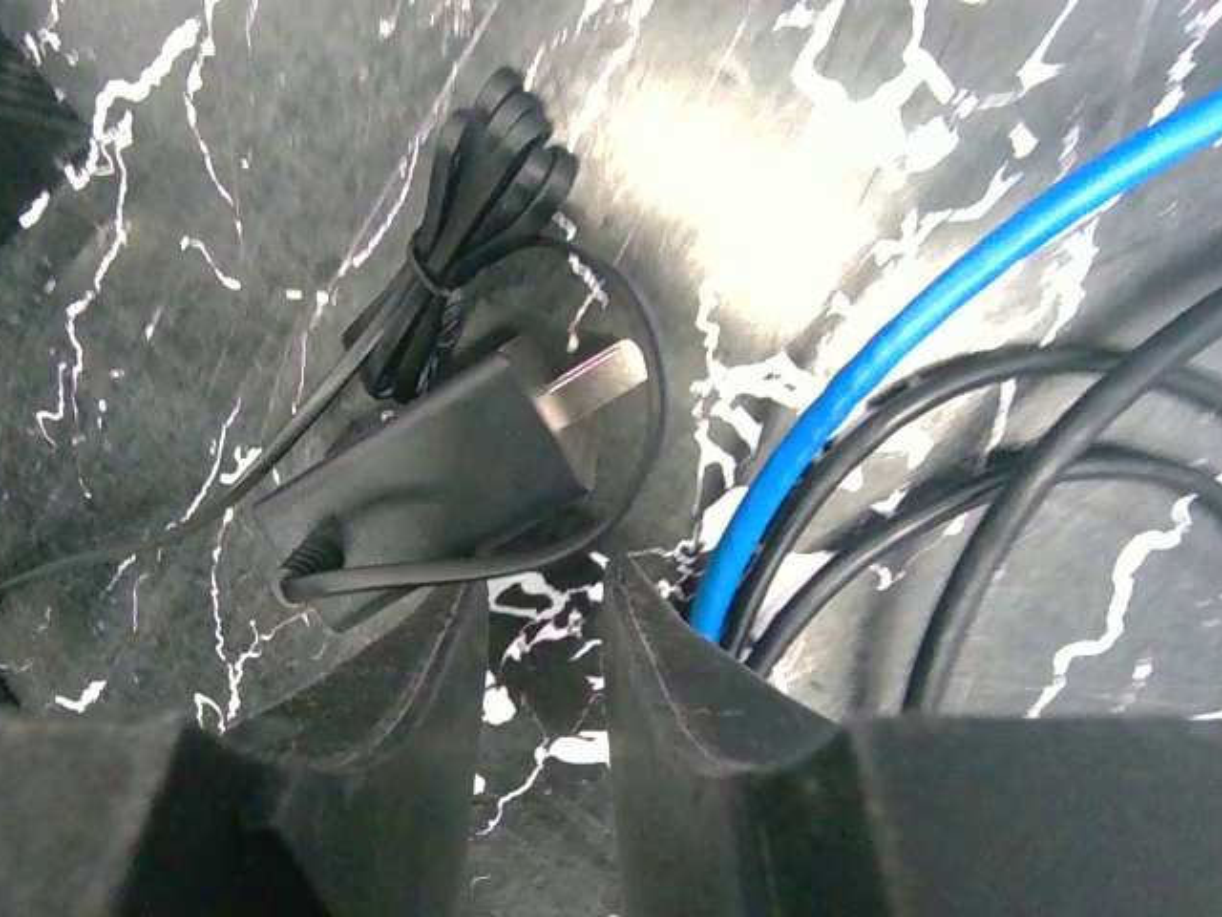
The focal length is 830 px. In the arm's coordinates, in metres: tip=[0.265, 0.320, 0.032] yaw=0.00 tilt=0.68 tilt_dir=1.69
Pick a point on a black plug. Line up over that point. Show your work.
Black plug: at (464, 472)
Spot straight below the gripper: (547, 555)
Offset right in the image ≈ -0.010 m
Offset up in the image ≈ 0.023 m
Image right, in the arm's axes = (cos(yaw), sin(yaw)) = (cos(0.00), sin(0.00)) = (1.000, 0.000)
Image up, in the arm's axes = (-sin(yaw), cos(yaw)) = (0.000, 1.000)
Move = offset right * image right + offset up * image up = -0.010 * (1.000, 0.000) + 0.023 * (0.000, 1.000) = (-0.010, 0.023) m
New position = tip + move = (0.265, 0.320) + (-0.010, 0.023) = (0.255, 0.343) m
Length of the move = sqrt((-0.010)^2 + 0.023^2) = 0.025 m
Lined up before moving (within 0.02 m)? 0.025 >= 0.02, so no
